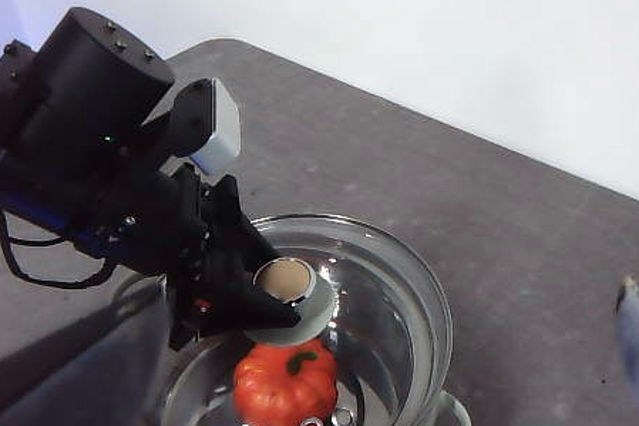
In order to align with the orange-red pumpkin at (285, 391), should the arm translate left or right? left
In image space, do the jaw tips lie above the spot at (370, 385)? yes
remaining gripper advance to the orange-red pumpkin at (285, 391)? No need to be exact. 0.28 metres
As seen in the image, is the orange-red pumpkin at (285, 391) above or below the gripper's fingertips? below
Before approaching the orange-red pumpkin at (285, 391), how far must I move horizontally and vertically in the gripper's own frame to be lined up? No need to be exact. 0.08 metres to the left; 0.25 metres down
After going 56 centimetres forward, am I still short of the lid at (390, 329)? no
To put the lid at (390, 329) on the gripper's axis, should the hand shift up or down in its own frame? down
